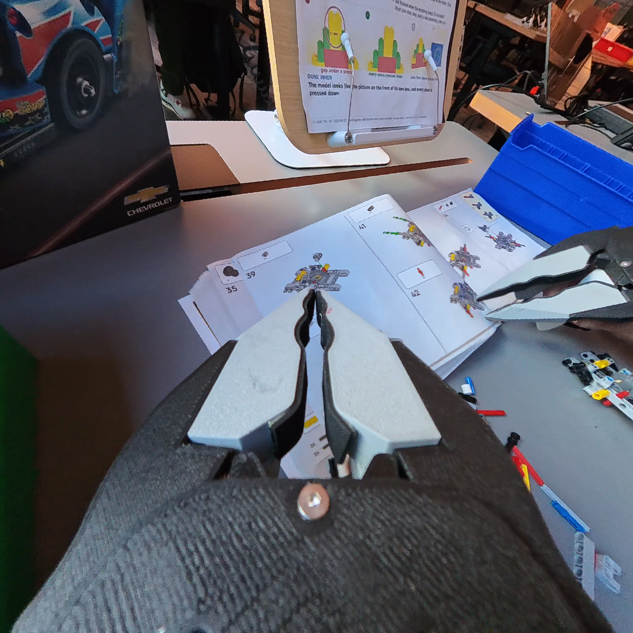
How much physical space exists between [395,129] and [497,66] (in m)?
3.653

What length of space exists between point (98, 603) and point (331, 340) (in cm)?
7.7

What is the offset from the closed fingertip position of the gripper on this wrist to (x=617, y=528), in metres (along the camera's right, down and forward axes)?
(0.243, 0.186, 0.062)

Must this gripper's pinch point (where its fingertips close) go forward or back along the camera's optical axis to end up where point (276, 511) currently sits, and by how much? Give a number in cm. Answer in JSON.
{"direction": "back", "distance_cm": 10.4}

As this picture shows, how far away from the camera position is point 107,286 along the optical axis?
0.220 m

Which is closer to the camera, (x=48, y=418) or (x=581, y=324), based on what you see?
(x=48, y=418)

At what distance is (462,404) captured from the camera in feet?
0.240

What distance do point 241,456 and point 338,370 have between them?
3.7 cm

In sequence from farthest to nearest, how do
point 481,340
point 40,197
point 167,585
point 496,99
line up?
point 496,99
point 481,340
point 40,197
point 167,585

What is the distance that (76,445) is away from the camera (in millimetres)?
161

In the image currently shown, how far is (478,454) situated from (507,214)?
21.57 inches

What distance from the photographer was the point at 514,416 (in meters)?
0.249

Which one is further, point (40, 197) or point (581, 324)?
point (581, 324)

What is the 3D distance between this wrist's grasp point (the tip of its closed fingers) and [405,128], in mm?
365

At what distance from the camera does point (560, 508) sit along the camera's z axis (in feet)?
0.682

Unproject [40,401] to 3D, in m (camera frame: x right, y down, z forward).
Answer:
(-0.174, 0.054, 0.168)

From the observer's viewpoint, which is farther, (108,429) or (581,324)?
(581,324)

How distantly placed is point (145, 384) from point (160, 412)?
0.471ft

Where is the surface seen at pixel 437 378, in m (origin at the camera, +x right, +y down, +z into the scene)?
(0.037, 0.019, 0.081)

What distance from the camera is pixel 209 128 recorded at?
1.293 feet

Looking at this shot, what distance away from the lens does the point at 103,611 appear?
38 mm

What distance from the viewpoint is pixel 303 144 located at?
302 millimetres

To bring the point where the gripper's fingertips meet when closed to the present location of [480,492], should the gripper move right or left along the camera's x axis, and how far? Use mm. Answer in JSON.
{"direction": "right", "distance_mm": 34}

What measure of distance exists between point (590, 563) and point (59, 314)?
1.399 ft

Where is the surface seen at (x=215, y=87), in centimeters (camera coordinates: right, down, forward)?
(-64.2, -145.1, 168.3)

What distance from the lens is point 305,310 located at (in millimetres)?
113

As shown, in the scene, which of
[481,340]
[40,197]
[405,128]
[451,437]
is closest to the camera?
[451,437]
